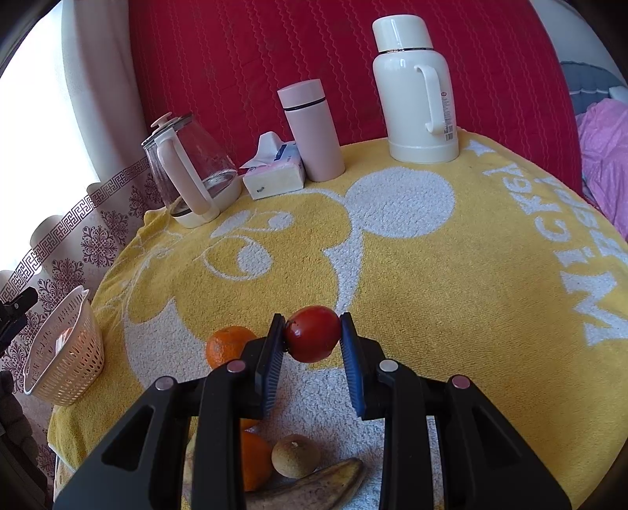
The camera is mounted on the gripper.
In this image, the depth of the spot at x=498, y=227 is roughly 7 inches.
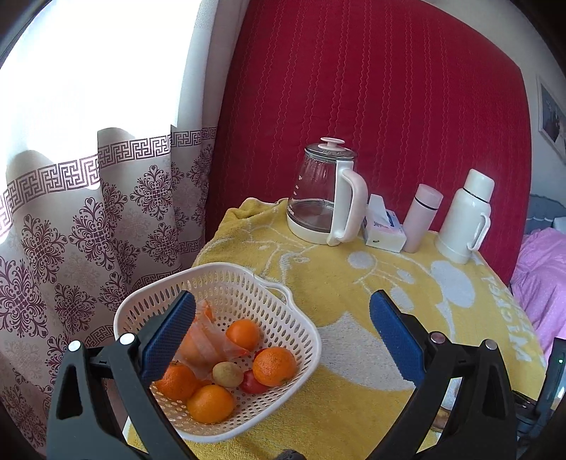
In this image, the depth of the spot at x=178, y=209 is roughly 27 inches.
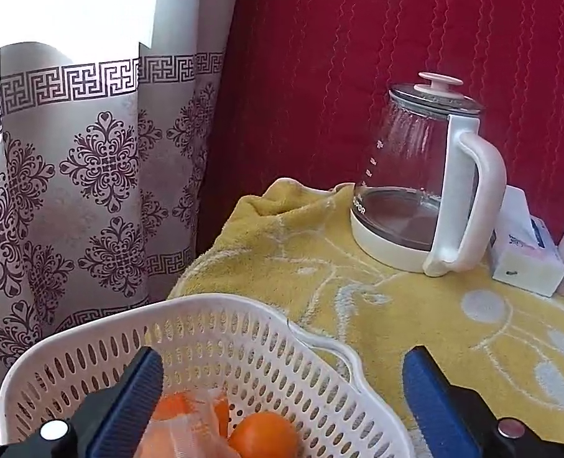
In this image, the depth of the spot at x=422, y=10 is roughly 27 inches.
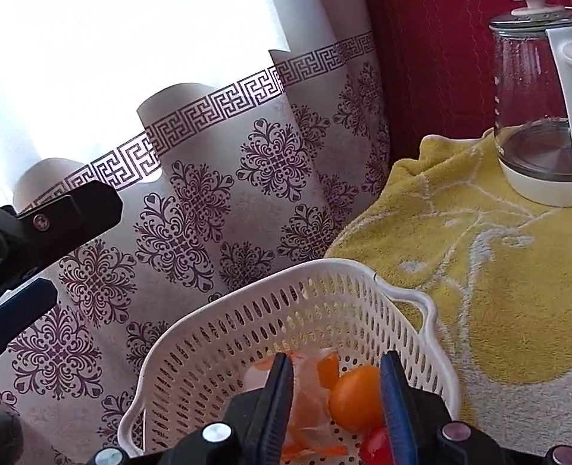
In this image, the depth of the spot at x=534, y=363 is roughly 7 inches.
